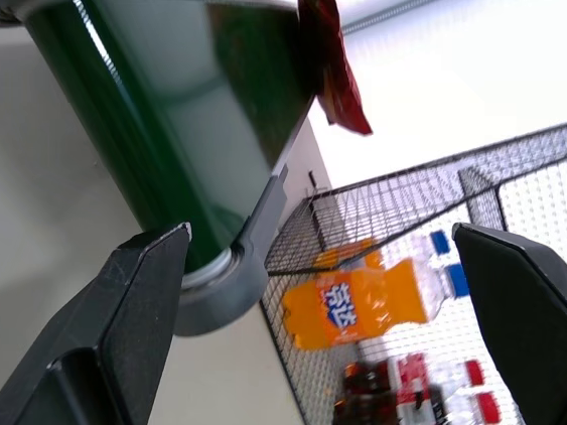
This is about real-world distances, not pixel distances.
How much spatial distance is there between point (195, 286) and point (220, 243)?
0.014 metres

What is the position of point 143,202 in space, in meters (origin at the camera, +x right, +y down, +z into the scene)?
(-0.038, -0.003, 0.109)

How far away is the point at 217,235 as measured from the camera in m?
0.120

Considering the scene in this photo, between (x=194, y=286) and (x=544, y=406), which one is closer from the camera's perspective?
(x=544, y=406)

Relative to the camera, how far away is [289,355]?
1.188 feet

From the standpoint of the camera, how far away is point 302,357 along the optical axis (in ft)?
1.292

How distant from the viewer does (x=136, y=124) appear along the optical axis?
10.4cm

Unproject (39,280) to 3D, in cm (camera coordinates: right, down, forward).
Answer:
(-9.6, 2.7, 15.7)

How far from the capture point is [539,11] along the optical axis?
2.228ft

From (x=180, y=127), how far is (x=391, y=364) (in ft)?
1.416

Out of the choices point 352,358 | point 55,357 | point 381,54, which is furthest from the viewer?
point 381,54

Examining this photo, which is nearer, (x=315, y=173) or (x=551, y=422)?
(x=551, y=422)

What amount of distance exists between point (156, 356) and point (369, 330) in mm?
281

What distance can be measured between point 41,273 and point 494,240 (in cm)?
16.2

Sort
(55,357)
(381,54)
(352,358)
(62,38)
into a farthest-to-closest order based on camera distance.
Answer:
(381,54)
(352,358)
(62,38)
(55,357)

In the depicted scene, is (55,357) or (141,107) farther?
(141,107)

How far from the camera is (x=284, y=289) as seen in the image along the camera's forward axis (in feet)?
1.251

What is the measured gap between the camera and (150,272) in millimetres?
79

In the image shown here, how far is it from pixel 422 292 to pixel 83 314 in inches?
12.02

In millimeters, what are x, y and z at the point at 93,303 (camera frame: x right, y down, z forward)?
(-32, 15, 66)

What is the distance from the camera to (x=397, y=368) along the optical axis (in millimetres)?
450

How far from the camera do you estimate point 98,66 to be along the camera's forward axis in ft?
0.322

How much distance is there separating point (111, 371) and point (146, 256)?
0.076ft
